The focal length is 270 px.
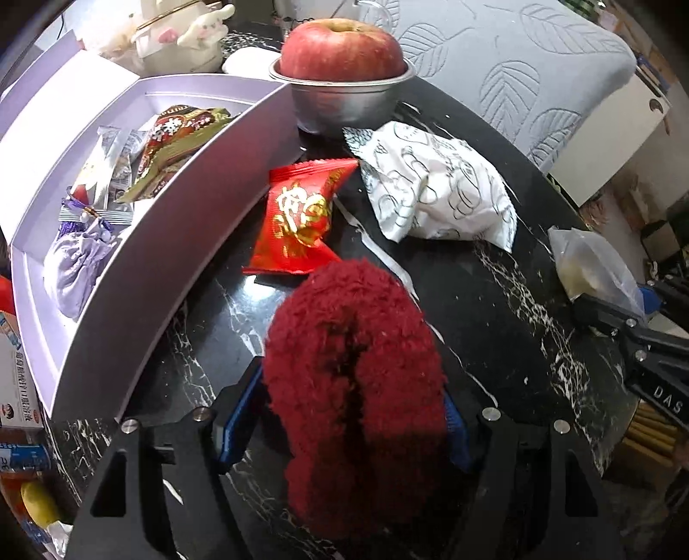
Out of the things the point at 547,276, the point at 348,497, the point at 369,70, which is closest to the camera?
the point at 348,497

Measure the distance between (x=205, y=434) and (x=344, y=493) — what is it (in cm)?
4.8

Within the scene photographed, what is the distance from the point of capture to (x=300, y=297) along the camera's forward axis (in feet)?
0.279

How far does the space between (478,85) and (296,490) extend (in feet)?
1.396

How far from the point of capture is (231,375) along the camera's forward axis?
4.74 inches

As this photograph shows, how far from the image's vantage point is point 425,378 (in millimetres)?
81

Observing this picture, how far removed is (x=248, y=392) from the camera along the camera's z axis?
0.087 meters

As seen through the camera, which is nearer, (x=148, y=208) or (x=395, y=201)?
(x=148, y=208)

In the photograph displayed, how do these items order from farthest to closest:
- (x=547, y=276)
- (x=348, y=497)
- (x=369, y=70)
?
(x=547, y=276), (x=369, y=70), (x=348, y=497)

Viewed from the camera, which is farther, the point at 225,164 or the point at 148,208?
the point at 225,164

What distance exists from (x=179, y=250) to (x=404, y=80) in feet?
0.510

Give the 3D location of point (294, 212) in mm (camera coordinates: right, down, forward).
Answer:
(-21, -35, 112)

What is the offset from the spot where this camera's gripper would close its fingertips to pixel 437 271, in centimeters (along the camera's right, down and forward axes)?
(5.2, -4.6, 0.7)

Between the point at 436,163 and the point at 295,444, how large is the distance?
0.125 metres

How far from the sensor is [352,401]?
0.078 metres

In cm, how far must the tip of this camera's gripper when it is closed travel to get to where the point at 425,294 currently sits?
5.4

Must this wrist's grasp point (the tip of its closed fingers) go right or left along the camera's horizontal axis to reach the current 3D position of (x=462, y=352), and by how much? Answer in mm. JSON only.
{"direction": "right", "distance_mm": 62}

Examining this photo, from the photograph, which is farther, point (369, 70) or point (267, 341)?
point (369, 70)

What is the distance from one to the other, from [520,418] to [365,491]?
102mm

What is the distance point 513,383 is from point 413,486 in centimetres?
8.9

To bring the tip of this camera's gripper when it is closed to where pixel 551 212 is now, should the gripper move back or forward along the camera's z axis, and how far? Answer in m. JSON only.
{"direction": "forward", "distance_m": 0.025}

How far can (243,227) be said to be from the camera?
146 mm

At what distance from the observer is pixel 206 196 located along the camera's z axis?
111mm

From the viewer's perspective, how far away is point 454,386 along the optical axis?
0.294ft

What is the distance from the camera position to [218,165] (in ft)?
0.349

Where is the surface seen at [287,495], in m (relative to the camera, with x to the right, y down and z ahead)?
(-0.028, 0.102, 0.101)

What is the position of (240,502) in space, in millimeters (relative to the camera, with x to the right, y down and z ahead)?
(-54, 111, 98)
